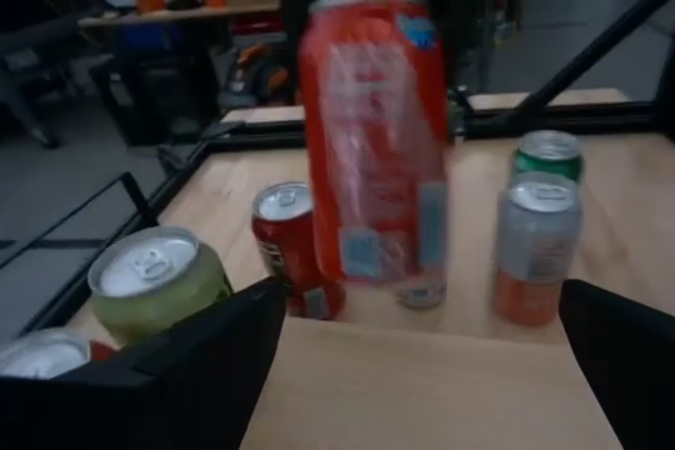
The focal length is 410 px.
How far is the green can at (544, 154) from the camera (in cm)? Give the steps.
Real size ≈ 5.5 cm
Edges: (514, 153), (581, 157)
Size in pixels = sqrt((581 - 514)^2 + (157 - 153)^2) = 67 px
Depth = focal length * real size / size in pixels = 410 * 5.5 / 67 = 33.7 cm
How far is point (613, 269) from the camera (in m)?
0.40
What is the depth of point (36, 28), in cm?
282.1
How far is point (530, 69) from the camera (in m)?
3.22
